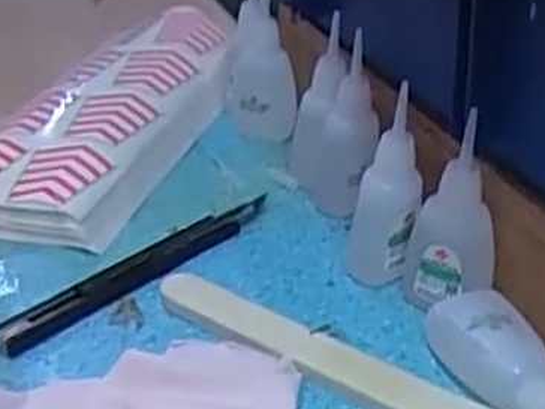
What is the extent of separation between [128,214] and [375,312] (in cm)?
12.9

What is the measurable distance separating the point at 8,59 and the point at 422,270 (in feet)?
1.184

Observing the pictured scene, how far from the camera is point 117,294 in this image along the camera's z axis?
0.392 m

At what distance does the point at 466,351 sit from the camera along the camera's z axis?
0.345 m

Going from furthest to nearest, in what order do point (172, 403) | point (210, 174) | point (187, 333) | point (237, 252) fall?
point (210, 174) → point (237, 252) → point (187, 333) → point (172, 403)

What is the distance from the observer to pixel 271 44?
0.486m

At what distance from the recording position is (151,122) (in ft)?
1.578

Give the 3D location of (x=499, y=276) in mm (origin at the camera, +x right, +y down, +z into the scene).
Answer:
(91, 29, 373)

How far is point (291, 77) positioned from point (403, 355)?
19.0 centimetres

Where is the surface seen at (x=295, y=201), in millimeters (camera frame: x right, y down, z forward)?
(11, -1, 451)

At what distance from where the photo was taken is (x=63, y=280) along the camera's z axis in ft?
1.299

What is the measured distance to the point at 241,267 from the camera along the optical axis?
41.2 centimetres

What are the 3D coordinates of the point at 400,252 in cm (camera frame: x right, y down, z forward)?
(5.4, 2.0, 39.2)

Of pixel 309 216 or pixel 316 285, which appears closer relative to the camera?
pixel 316 285

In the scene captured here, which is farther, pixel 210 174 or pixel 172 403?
pixel 210 174

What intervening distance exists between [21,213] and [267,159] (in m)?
0.128

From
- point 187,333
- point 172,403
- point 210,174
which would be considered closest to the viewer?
point 172,403

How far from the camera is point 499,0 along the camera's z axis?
32.0 cm

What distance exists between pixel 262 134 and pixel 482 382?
0.693 ft

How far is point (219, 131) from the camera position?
0.509 meters

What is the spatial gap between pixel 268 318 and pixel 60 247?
0.354 ft

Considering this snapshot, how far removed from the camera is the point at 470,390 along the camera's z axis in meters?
0.336
